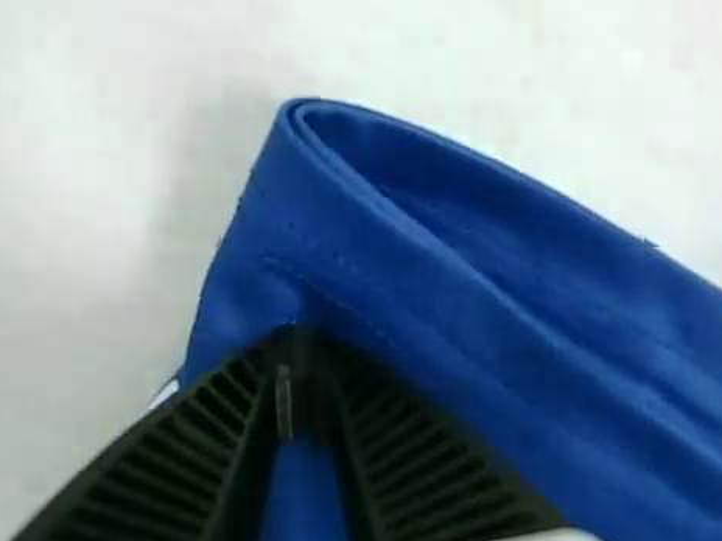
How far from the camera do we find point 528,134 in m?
0.120

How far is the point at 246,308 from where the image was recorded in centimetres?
12.5

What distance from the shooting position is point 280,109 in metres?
0.115

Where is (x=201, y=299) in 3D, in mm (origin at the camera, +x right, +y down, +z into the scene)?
(-29, 5, 127)

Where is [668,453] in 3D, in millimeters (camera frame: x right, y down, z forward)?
(55, 33, 132)

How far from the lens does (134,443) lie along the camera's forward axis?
9.6 centimetres

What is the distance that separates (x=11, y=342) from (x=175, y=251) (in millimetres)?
38

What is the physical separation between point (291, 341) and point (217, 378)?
0.016 m

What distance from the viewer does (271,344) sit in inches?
4.77

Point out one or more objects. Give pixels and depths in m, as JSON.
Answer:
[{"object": "blue shirt", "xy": [532, 325], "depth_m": 0.126}]

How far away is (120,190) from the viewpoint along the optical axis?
4.74 inches

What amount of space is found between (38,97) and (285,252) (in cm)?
4.9

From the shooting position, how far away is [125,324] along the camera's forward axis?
130mm

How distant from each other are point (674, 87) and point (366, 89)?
5.1cm

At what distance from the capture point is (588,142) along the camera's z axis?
4.77 inches
